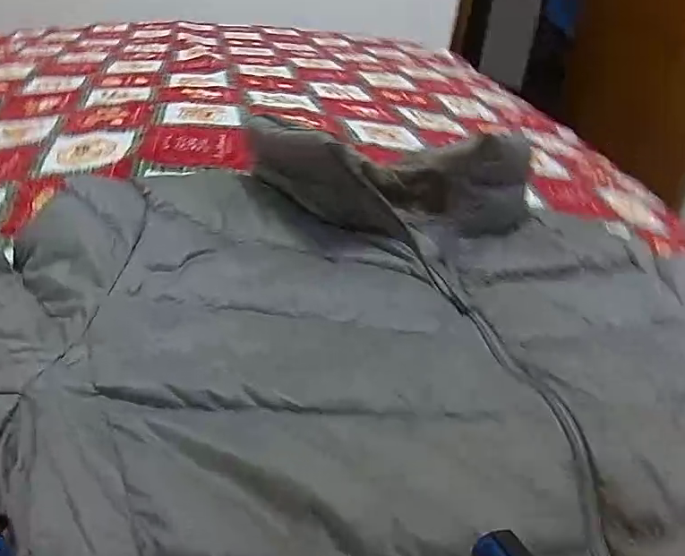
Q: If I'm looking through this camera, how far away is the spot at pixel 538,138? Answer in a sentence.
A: From the lens, the spot at pixel 538,138 is about 73.3 cm away.
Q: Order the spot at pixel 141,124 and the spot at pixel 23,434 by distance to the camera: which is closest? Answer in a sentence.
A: Depth-wise, of the spot at pixel 141,124 and the spot at pixel 23,434, the nearer is the spot at pixel 23,434.
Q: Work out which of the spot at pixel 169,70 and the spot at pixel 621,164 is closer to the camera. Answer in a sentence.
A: In the comparison between the spot at pixel 169,70 and the spot at pixel 621,164, the closer to the camera is the spot at pixel 169,70.
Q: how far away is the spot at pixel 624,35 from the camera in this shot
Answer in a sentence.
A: The spot at pixel 624,35 has a depth from the camera of 216.9 cm.
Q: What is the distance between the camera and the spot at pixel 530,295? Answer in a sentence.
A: The camera depth at the spot at pixel 530,295 is 31.1 cm.
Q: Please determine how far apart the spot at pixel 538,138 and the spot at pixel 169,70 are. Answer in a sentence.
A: Going straight from the spot at pixel 538,138 to the spot at pixel 169,70 covers 51.8 cm.
